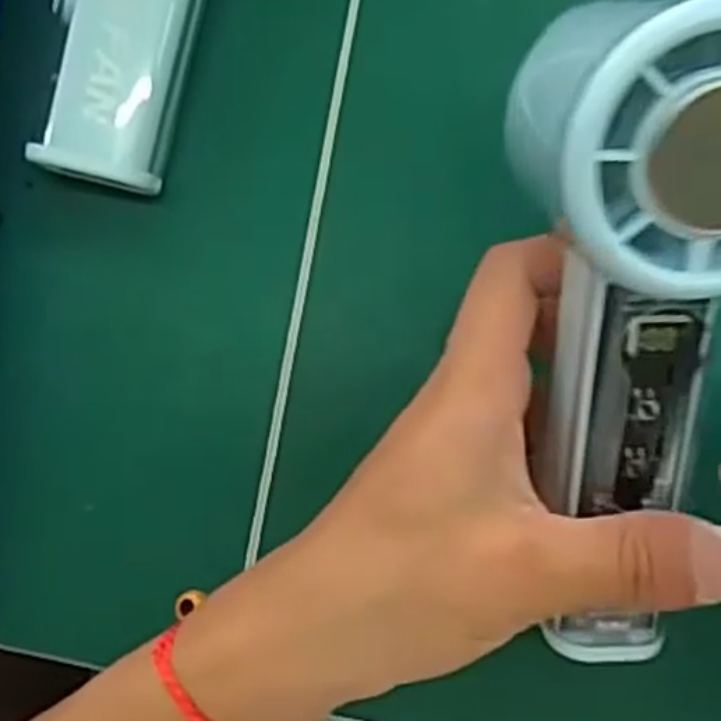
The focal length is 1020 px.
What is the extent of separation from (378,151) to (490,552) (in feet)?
0.476

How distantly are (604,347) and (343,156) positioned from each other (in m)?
0.124

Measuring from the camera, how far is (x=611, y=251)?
0.209m

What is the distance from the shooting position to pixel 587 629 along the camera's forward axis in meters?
0.261

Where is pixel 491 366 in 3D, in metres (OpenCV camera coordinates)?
(0.031, 0.001, 0.247)

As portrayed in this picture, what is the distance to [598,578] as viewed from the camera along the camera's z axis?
0.229 m

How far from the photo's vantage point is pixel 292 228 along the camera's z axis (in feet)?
1.053

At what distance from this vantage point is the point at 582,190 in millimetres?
203

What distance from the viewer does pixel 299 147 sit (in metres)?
0.322

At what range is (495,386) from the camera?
9.62 inches

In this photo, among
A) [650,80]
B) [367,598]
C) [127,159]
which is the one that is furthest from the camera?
[127,159]

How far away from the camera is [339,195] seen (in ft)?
1.057

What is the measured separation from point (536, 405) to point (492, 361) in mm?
23

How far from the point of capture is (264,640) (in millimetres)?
235

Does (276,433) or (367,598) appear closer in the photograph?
(367,598)

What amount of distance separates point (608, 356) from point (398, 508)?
5.8 centimetres

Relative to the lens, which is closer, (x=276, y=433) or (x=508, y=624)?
(x=508, y=624)

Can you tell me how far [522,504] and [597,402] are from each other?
0.029 m

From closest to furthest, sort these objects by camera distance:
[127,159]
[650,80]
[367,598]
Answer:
[650,80] < [367,598] < [127,159]

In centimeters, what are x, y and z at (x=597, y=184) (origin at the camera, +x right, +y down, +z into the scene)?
(4.6, -3.4, 20.3)

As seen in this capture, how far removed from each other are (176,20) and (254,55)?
1.16 inches

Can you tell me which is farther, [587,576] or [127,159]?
[127,159]

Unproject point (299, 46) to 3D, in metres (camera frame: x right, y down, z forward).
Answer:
(-0.020, -0.099, 0.323)
